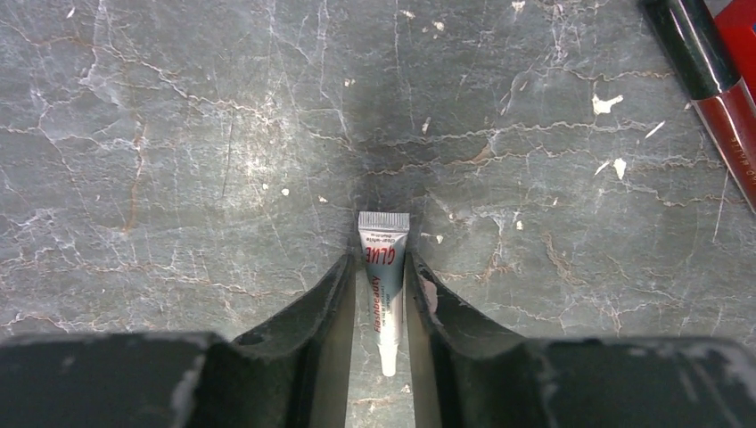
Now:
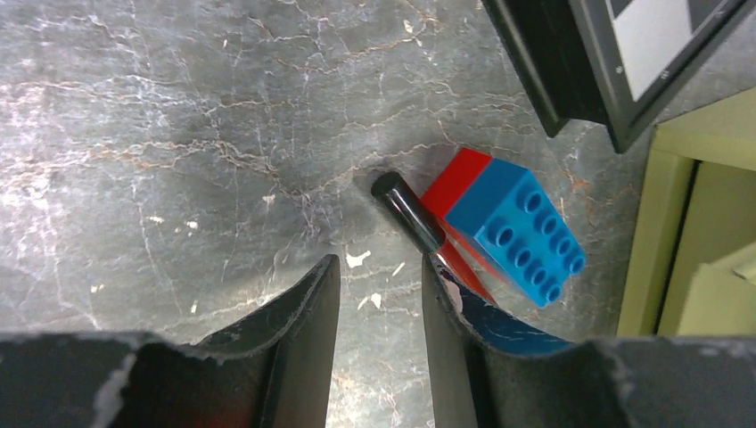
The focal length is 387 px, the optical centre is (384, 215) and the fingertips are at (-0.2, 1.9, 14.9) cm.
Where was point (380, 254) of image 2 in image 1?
[635, 103]
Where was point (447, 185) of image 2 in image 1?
out of view
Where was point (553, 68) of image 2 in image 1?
out of view
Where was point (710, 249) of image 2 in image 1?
out of view
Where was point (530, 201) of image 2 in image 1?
out of view
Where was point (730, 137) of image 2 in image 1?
out of view
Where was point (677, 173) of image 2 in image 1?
out of view
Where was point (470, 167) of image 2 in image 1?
out of view
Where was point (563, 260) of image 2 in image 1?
out of view
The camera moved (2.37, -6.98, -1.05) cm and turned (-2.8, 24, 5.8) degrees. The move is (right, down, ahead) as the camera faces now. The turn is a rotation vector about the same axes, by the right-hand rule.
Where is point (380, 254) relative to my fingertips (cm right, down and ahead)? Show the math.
Match in image 1: (635, 103)
Lens distortion: small
Corrected for the turn = (635, 103) rotated by (2.8, -24, -5.8) degrees = (436, 86)
Shift in y = 86 - 254 = -168 px
Pixels from centre = 86 - 215 = -129 px
Depth = (focal length × move down - pixels from centre × move ahead) / shift = (387 × (-6.98) - (-129) × (-1.05)) / (-168) = (-2701.26 - 135.45) / (-168) = -2836.71 / (-168) = 16.9 cm
Right of the camera = (x - centre x) × depth / focal length = (380 - 384) × 16.9 / 387 = -0.2 cm
Down from the camera = (y - centre y) × depth / focal length = (254 - 215) × 16.9 / 387 = 1.7 cm
Offset = (right, down, depth) - fingertips = (-0.2, 1.7, 16.9) - (-0.2, 1.9, 14.9) = (0.0, -0.2, 2.0) cm
Is that point where the fingertips would close? maybe
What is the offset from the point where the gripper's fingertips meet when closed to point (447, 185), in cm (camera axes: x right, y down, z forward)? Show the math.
Match in image 1: out of view, so can't triangulate
Estimated depth ≈ 15.8 cm
Right of the camera = (x - centre x) × depth / focal length = (447 - 384) × 15.8 / 387 = 2.6 cm
Down from the camera = (y - centre y) × depth / focal length = (185 - 215) × 15.8 / 387 = -1.2 cm
Offset = (right, down, depth) - fingertips = (2.6, -1.2, 15.8) - (-0.2, 1.9, 14.9) = (2.8, -3.1, 0.9) cm
Is that point where the fingertips would close? no
